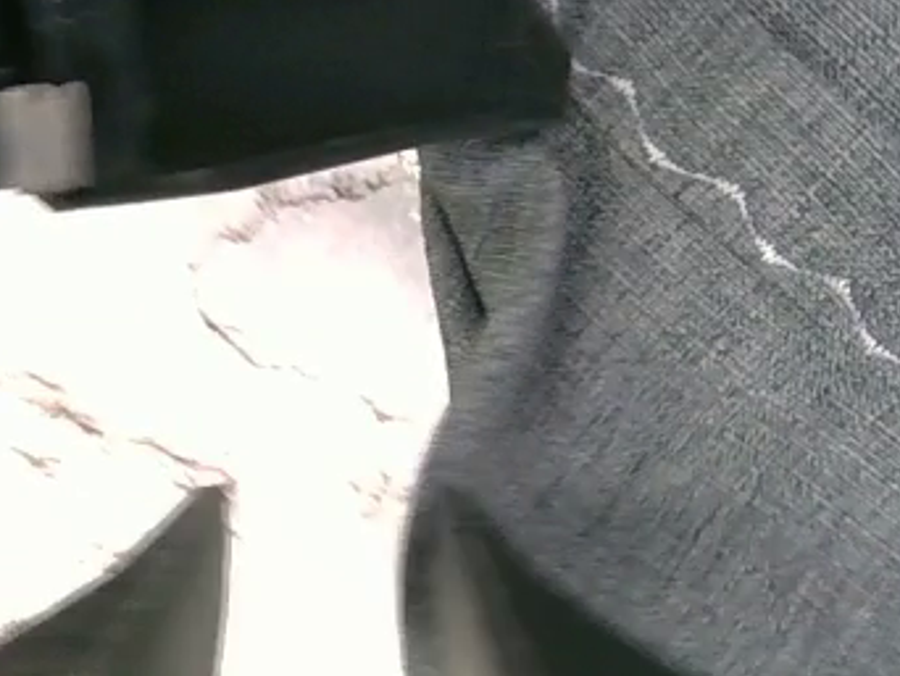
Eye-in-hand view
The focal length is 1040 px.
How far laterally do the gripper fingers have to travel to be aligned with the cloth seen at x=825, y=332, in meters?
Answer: 0.079 right
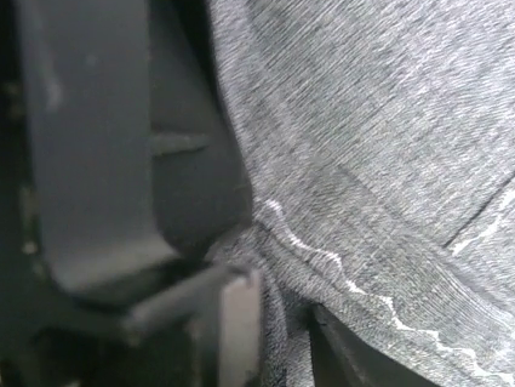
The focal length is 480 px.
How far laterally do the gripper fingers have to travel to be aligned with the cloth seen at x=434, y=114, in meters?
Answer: 0.063 right
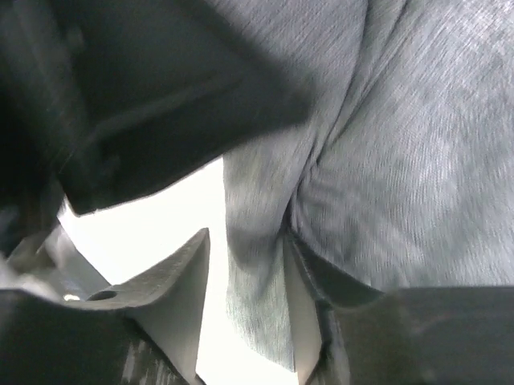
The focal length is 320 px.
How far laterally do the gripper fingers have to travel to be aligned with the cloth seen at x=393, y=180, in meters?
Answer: 0.061 right
